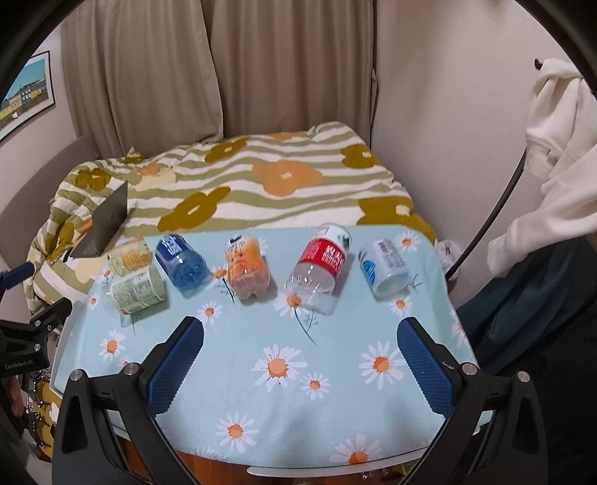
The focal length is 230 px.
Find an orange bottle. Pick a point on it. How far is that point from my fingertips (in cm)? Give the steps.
Where the fingertips would meet: at (300, 317), depth ≈ 12.9 cm
Orange bottle: at (247, 268), depth ≈ 30.2 cm
Ahead = object depth − fingertip depth = 30.2 − 12.9 = 17.3 cm
Right of the fingertips ≈ -7.0 cm
Down from the fingertips ≈ -1.8 cm
Distance = √(ahead² + right² + down²) = √(17.3² + (-7.0)² + (-1.8)²) = 18.7 cm
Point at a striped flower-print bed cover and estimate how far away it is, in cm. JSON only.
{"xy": [318, 175], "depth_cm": 90.9}
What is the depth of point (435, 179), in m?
0.787
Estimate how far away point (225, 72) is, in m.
1.004
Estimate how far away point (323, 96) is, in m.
1.263
